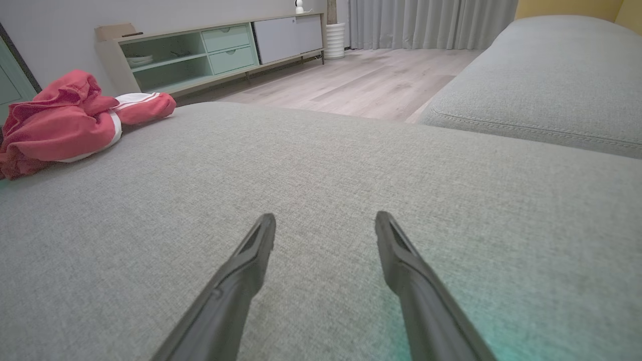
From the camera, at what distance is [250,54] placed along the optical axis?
79.82 inches

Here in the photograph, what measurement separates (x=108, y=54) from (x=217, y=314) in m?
2.14

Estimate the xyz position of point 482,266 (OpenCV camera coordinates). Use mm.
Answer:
(67, 28, 102)

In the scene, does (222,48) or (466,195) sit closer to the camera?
(466,195)

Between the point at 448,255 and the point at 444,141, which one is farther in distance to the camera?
the point at 444,141

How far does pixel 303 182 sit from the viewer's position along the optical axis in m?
0.17

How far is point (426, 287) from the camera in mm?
69

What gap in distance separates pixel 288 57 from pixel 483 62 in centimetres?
217.1

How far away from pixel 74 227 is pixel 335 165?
0.19 metres

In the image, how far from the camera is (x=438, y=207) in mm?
134

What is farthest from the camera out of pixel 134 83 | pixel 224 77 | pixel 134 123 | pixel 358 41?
pixel 358 41

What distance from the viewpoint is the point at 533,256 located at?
4.05 inches

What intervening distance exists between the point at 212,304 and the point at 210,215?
9.7 cm

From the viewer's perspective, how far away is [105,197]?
0.19 metres

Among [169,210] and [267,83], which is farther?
[267,83]

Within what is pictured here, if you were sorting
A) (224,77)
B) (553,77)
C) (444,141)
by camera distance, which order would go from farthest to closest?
(224,77), (553,77), (444,141)

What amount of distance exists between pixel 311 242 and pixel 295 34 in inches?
107.31

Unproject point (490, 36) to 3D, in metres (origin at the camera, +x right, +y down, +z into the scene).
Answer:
(1.846, -1.799, 2.610)

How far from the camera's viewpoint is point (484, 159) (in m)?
0.17

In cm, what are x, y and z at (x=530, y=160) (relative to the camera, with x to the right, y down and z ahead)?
(14.9, -2.9, 17.2)

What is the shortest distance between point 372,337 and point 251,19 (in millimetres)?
2424

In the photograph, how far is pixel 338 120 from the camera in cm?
28.1

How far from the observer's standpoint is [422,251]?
0.11 meters
